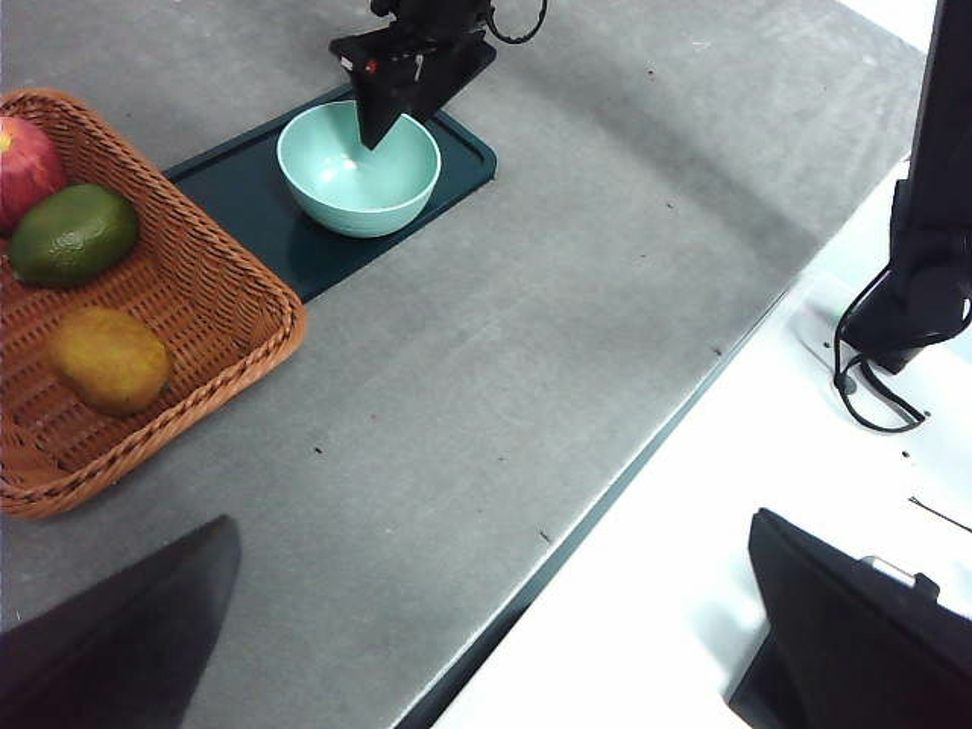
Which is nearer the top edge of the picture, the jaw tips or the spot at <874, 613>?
the jaw tips

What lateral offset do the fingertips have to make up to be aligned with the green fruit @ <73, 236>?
left: 10.6 inches

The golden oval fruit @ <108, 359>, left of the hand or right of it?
left

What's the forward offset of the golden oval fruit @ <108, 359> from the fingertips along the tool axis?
10.7 inches

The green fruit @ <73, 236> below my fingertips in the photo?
no

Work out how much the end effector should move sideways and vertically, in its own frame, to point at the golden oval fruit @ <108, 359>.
left: 8.9 inches; down: 2.6 inches

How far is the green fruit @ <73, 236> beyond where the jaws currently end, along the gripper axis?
13.2 inches

